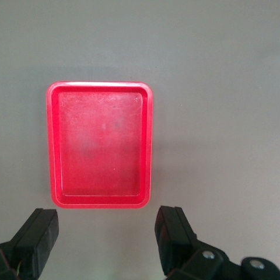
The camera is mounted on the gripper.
The vector from the red tray at 101,143 to the point at 270,246 has a length of 0.59 metres.
The vector from the point at 1,49 to the point at 74,159 has a length of 0.33 metres.
The vector from the point at 164,82 to the point at 45,151 has a length of 0.36 metres.
The vector from the point at 91,261 to the point at 136,183 has a length of 0.28 metres.
From the viewpoint of this photo, the point at 74,159 is 0.60 metres away.
The z-distance from the camera to the red tray at 101,143 is 0.60 metres.
From the lens, the point at 164,82 is about 0.59 metres away.
The estimated depth of the point at 270,246 from the camera is 0.70 metres.
